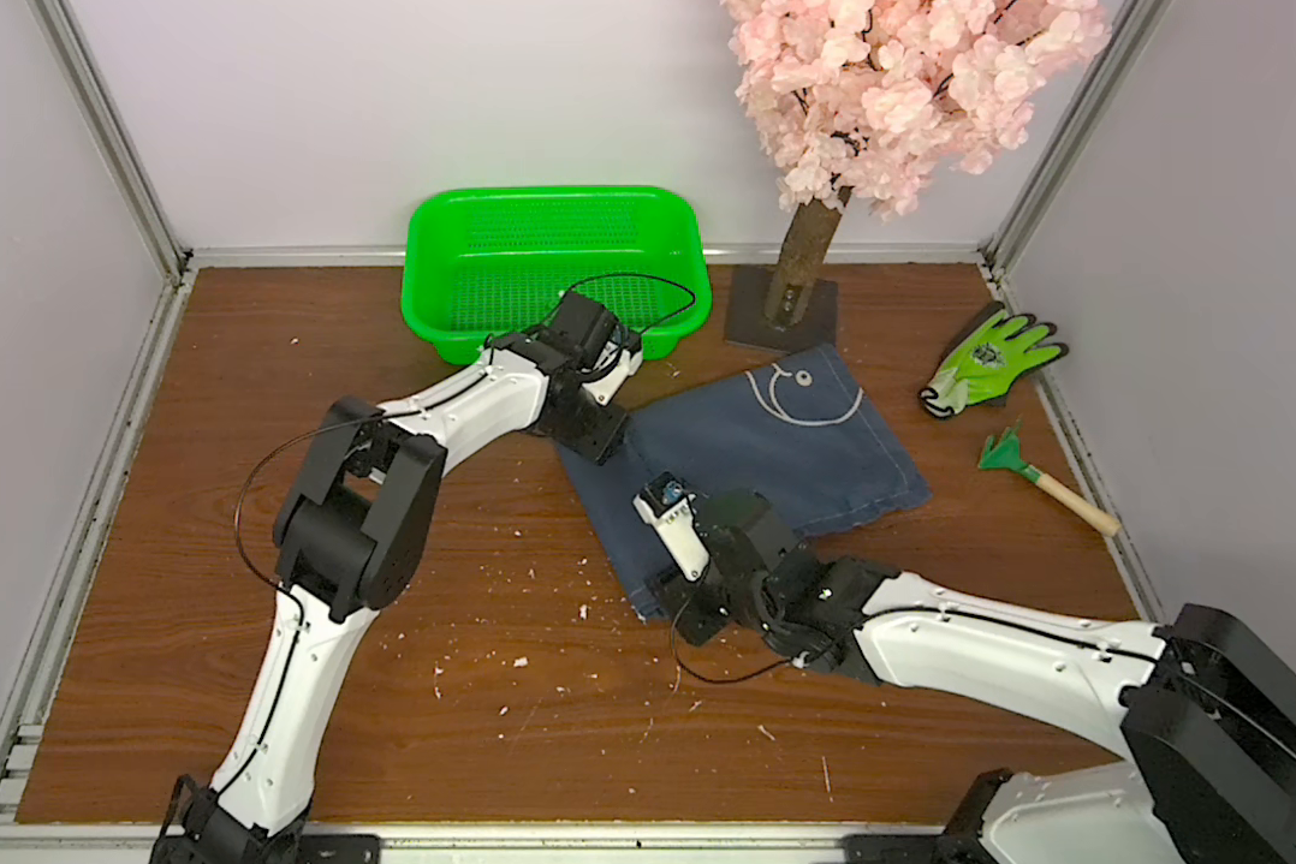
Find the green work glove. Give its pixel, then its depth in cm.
(996, 353), 109.7 cm
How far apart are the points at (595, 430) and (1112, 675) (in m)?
0.533
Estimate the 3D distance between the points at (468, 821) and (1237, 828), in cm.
57.5
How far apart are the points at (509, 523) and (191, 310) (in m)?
0.546
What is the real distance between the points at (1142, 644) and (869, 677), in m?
0.181
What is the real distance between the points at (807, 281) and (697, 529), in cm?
49.4
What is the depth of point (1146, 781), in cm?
44.4
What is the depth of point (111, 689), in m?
0.868
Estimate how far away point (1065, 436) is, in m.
1.090
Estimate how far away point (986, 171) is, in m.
0.778
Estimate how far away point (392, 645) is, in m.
0.884
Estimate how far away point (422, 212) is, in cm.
117.6
